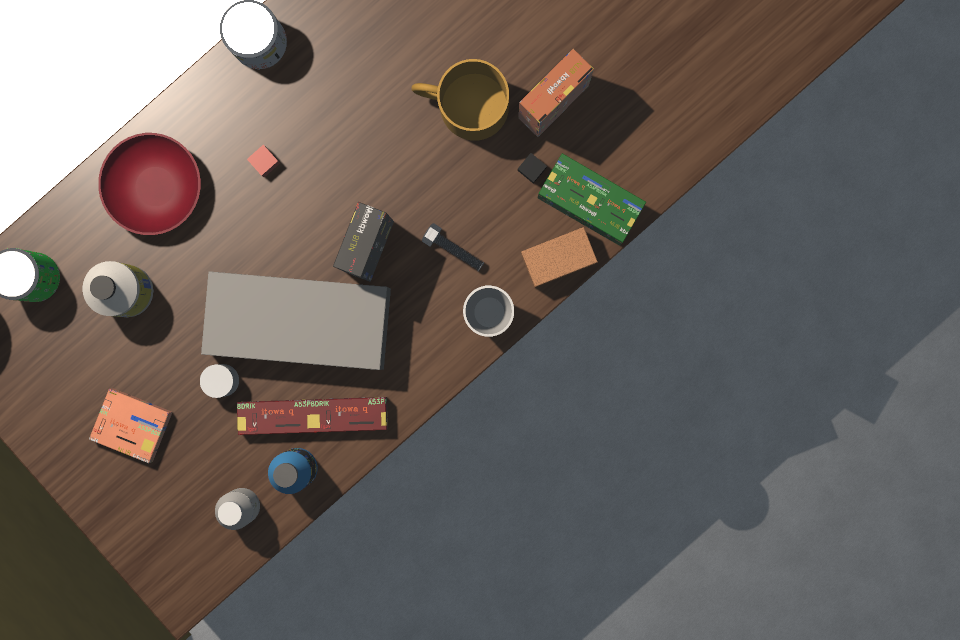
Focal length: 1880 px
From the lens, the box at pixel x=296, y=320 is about 2.42 m away.
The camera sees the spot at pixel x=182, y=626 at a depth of 2.50 m.
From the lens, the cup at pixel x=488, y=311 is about 2.50 m away.
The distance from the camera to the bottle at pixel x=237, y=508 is 2.39 m.
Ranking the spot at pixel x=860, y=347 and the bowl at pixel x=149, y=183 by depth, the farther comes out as the spot at pixel x=860, y=347.
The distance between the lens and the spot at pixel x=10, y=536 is 2.86 m.
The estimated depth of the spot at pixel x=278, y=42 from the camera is 2.43 m.
